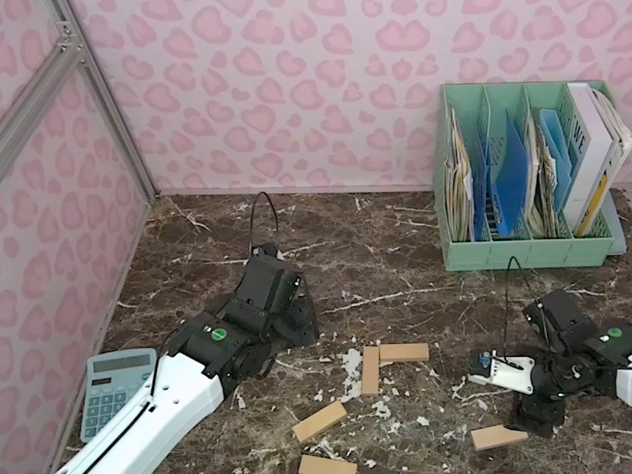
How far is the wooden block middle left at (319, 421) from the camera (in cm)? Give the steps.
Physical size ≈ 9.2 cm
Opposite edges: (295, 435), (343, 407)
Size in the image = √((343 - 295)² + (435 - 407)²) = 56 px
Focal length ≈ 520 px
Distance = focal length · physical size / size in the image = 520 · 9.2 / 56 = 85.4 cm
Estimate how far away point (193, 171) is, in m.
1.232
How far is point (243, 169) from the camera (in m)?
1.231
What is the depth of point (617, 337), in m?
0.603
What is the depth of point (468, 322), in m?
1.011
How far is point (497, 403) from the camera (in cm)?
90.7
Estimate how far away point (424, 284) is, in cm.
106.7
